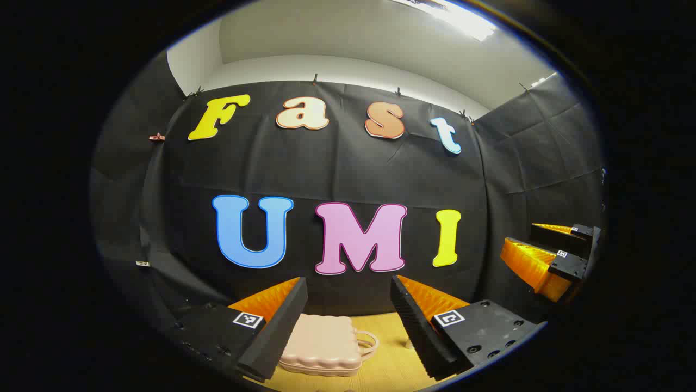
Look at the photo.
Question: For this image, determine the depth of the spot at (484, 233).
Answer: 76.8 cm.

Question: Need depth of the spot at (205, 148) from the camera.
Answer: 55.6 cm.

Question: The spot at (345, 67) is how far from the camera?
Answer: 152.5 cm.

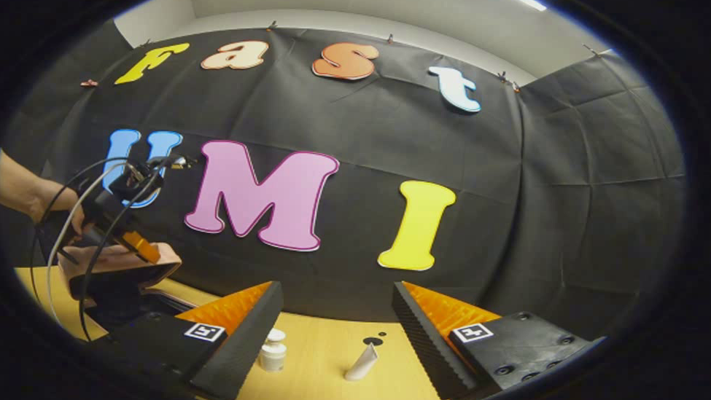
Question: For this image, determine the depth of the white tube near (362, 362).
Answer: 30.7 cm.

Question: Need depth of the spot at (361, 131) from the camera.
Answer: 55.1 cm.

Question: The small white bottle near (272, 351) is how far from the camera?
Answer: 28.3 cm.

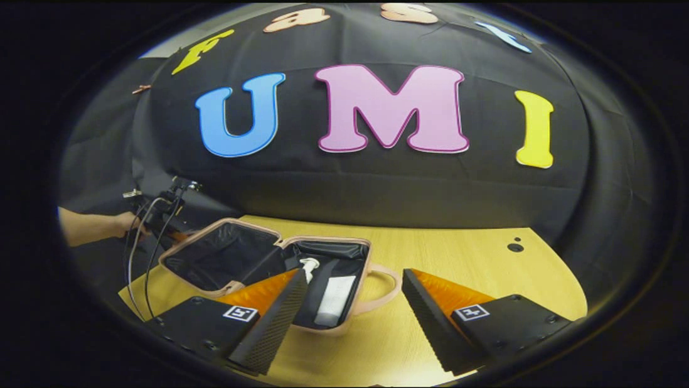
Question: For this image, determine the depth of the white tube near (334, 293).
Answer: 33.2 cm.

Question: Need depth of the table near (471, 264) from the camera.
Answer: 38.4 cm.

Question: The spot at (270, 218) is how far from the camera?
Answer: 71.6 cm.

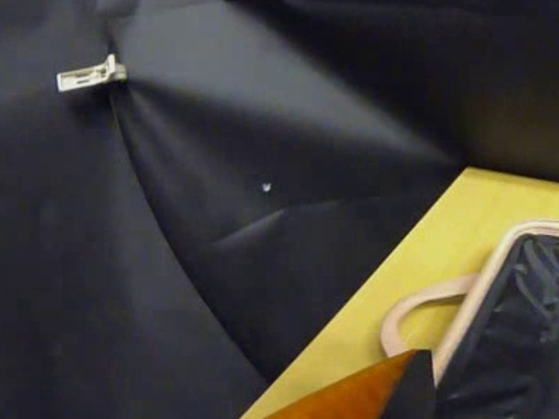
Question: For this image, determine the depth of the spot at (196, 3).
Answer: 52.6 cm.

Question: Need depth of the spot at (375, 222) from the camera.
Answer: 68.4 cm.

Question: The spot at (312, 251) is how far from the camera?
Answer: 68.8 cm.

